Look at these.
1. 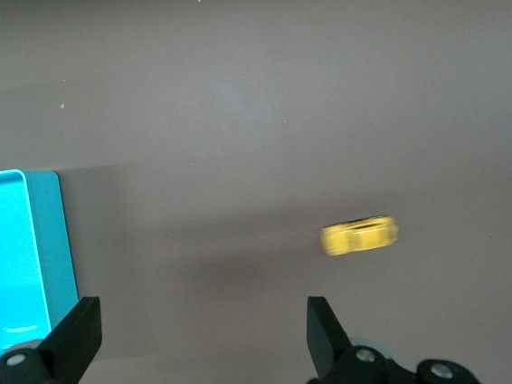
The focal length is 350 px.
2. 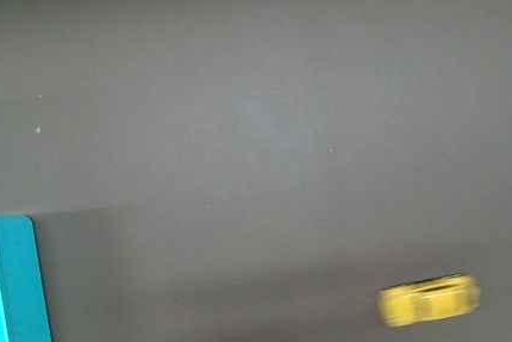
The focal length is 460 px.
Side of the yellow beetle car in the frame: right.
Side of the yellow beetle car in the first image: right.
